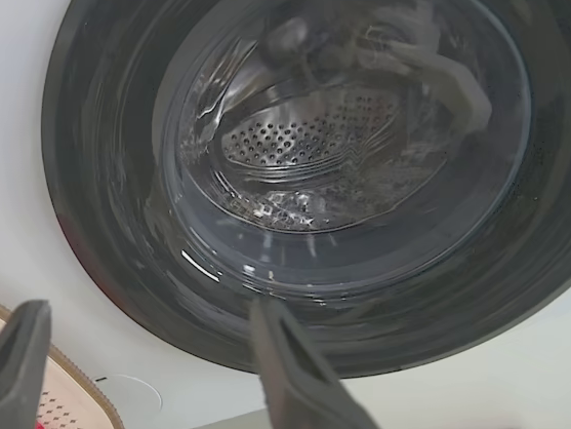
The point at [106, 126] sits 39.1cm from the camera.
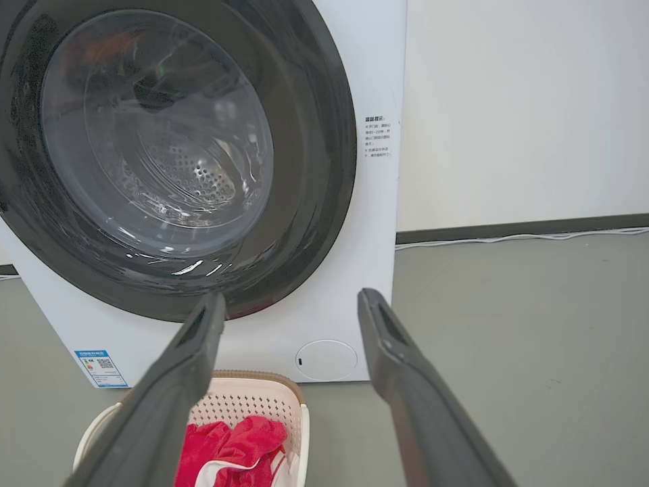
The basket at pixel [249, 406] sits 51.7cm from the camera.
